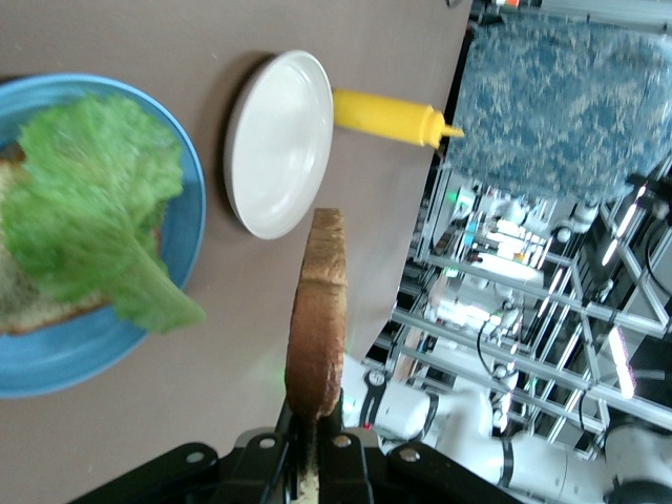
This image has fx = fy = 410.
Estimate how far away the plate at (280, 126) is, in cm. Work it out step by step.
Physical size ≈ 19.5 cm
Edges: (255, 234), (301, 50)
Size in the image = √((301 − 255)² + (234 − 50)²) = 190 px
Depth = focal length × physical size / size in the image = 410 × 19.5 / 190 = 42.1 cm
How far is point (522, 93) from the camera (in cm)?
136.8
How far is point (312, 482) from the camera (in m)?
0.131
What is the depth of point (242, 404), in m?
0.606
